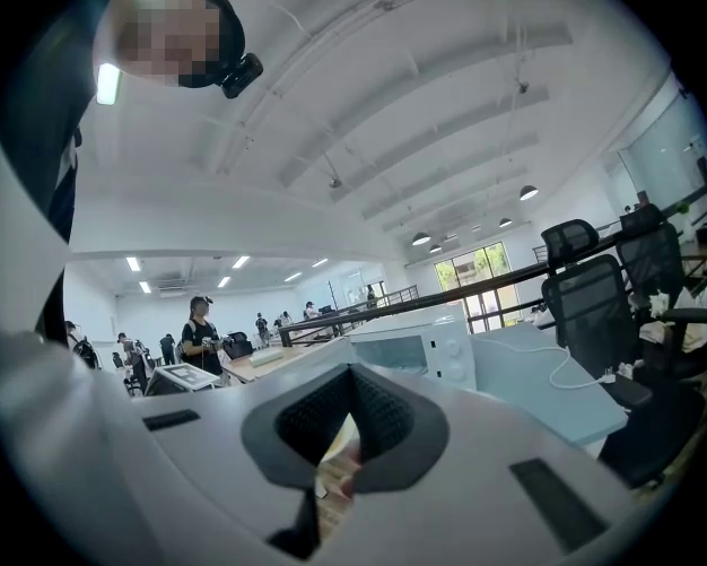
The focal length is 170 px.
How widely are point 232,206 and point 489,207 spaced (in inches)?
302.12

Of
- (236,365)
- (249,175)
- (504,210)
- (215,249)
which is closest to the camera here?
(236,365)

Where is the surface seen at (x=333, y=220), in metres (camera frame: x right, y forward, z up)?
(-0.498, 4.137, 1.570)

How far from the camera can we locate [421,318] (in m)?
0.592

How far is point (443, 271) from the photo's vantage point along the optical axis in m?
5.716

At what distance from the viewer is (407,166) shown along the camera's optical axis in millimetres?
3433

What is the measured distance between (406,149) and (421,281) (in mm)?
4345

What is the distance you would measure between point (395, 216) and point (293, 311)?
15.313 feet

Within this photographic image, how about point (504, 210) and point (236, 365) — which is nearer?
point (236, 365)

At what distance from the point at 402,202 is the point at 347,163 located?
7.257 ft

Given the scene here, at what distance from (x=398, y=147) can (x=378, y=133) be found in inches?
24.66

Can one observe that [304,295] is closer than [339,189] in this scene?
No

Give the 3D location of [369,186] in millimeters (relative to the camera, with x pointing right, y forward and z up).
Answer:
(409, 3880, 2379)

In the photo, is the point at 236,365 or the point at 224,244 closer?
the point at 236,365

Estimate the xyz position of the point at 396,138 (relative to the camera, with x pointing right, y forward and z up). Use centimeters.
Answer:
(84.4, 264.2, 278.4)

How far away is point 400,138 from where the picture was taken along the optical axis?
2.650 meters

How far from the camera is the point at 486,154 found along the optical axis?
3086 millimetres

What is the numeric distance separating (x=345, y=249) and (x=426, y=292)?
11.388ft

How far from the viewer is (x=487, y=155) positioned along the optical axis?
3079 mm

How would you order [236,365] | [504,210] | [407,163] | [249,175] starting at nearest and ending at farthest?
1. [236,365]
2. [249,175]
3. [407,163]
4. [504,210]

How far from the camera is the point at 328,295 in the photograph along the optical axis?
534.6 cm

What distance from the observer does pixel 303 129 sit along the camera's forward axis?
1967 millimetres

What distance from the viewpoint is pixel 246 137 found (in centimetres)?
150.8
